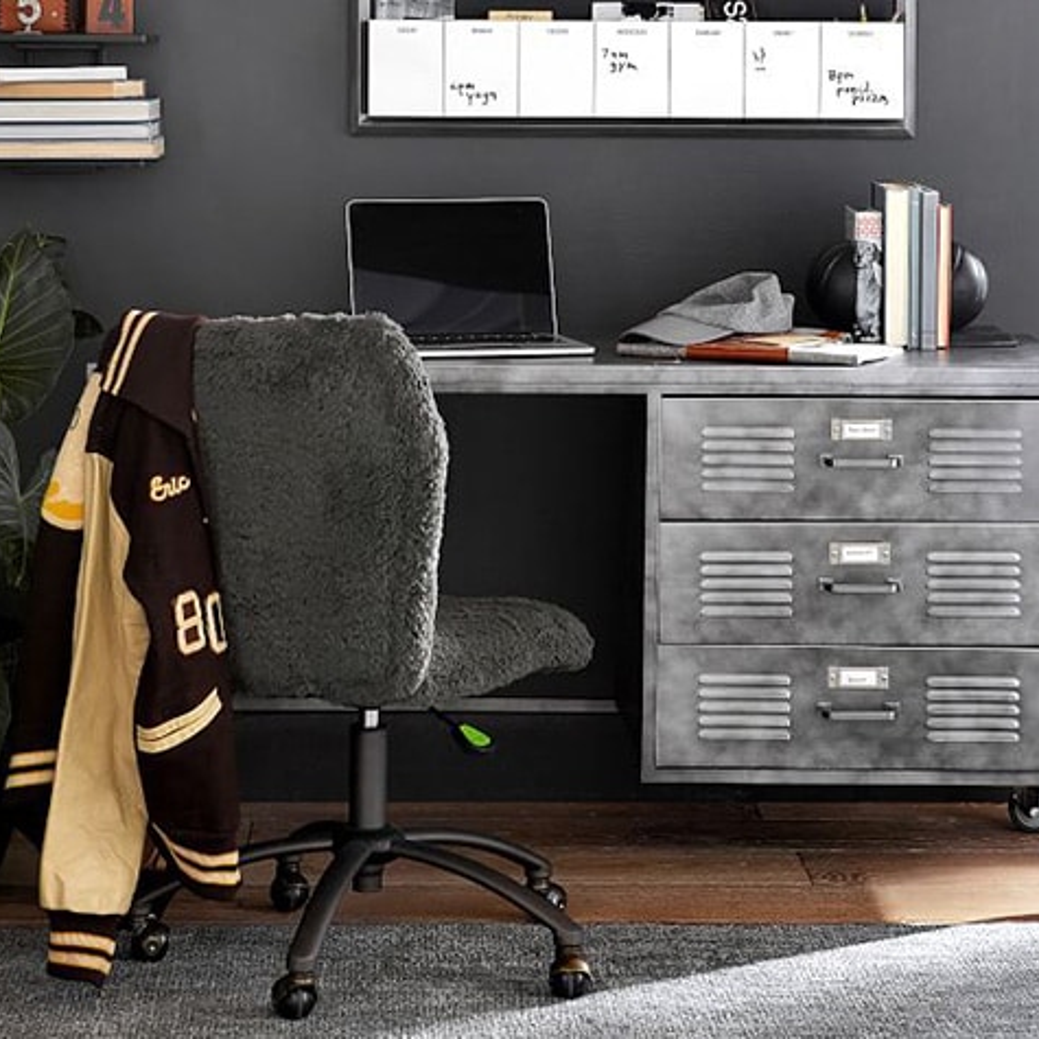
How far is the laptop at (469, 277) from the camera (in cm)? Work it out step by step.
Edge pixels: (346, 205), (593, 353)
Physical size ≈ 45.1 cm
Size in pixels = √((593 − 346)² + (353 − 205)²) = 288 px
Focal length ≈ 2380 px
Distance = focal length × physical size ÷ size in pixels = 2380 × 45.1 ÷ 288 = 372.7 cm
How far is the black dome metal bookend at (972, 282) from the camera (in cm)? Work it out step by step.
Edge pixels: (960, 242), (958, 332)
Physical size ≈ 14.0 cm
Size in pixels = √((960 − 958)² + (332 − 242)²) = 90 px
Distance = focal length × physical size ÷ size in pixels = 2380 × 14.0 ÷ 90 = 370.2 cm
